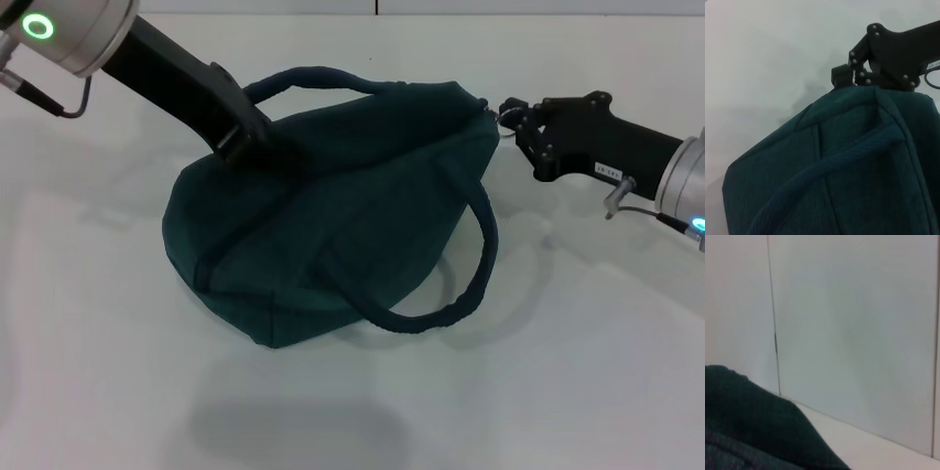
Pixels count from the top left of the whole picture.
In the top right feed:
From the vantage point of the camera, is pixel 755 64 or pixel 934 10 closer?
pixel 755 64

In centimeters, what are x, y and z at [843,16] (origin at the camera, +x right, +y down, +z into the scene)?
(3.4, -16.0, 53.1)

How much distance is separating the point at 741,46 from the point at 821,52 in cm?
10.8

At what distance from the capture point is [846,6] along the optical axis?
547 mm

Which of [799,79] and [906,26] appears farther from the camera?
[906,26]

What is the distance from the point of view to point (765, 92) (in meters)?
0.416

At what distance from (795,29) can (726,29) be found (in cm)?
9.5

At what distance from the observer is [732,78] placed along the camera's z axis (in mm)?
415

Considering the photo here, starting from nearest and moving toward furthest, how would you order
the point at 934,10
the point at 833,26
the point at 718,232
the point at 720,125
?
the point at 718,232 < the point at 720,125 < the point at 833,26 < the point at 934,10

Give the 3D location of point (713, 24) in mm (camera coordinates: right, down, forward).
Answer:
(-144, -124, 456)

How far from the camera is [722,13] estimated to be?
471 mm

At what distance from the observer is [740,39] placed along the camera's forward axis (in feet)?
1.486

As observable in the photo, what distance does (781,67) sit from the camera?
44.3 centimetres

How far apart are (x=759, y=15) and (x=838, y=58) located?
0.421 ft

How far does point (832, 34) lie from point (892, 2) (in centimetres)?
15.5

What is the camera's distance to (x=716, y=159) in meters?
0.354

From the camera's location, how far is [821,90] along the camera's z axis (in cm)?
43.7
